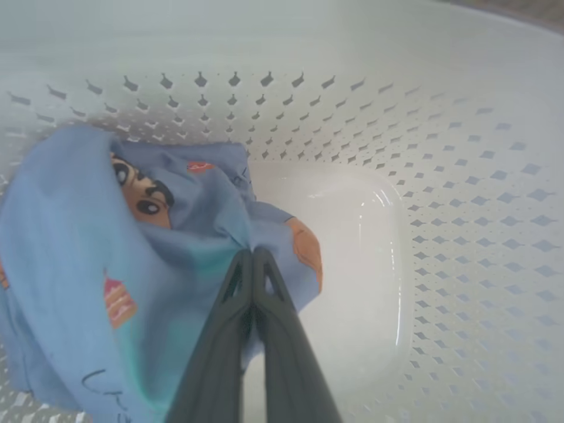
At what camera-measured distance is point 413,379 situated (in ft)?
0.66

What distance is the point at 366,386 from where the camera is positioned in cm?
21.2

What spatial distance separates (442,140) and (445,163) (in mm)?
14

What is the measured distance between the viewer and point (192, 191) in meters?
0.14

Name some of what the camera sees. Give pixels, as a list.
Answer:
- light blue garment (62, 247)

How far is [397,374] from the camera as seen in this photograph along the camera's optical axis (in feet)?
0.69

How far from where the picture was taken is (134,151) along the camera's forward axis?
14.7 cm

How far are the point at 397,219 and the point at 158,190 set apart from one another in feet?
0.56

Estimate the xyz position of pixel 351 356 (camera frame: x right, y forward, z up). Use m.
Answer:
(0.054, 0.226, -0.115)

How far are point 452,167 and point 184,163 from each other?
0.503 ft

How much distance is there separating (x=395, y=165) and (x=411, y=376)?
0.15 m

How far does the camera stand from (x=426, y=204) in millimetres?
198

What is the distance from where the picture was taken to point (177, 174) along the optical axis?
143 mm

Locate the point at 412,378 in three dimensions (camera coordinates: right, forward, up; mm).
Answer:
(92, 202, -118)

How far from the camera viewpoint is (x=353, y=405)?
0.20 metres
